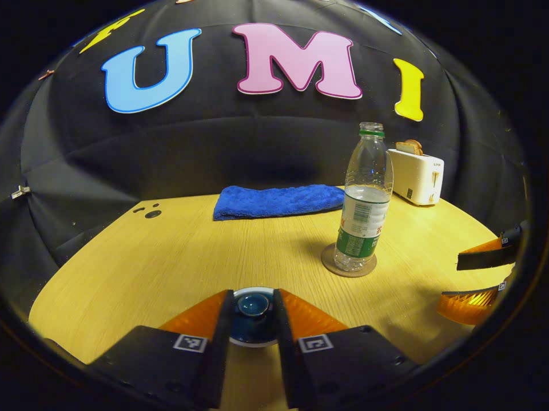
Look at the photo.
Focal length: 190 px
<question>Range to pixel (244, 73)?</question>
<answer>35.0 cm.</answer>
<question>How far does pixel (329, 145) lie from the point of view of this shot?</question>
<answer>50.4 cm.</answer>
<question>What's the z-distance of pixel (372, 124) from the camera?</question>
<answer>16.7 cm.</answer>
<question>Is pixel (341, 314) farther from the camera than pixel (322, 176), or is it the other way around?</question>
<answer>Pixel (322, 176).</answer>
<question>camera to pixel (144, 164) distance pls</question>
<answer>45.4 cm.</answer>
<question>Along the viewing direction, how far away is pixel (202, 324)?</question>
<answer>7.9 cm.</answer>
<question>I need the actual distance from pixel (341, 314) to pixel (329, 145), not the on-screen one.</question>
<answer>49.0 cm.</answer>
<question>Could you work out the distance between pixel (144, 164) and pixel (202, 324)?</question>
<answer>57.5 cm.</answer>
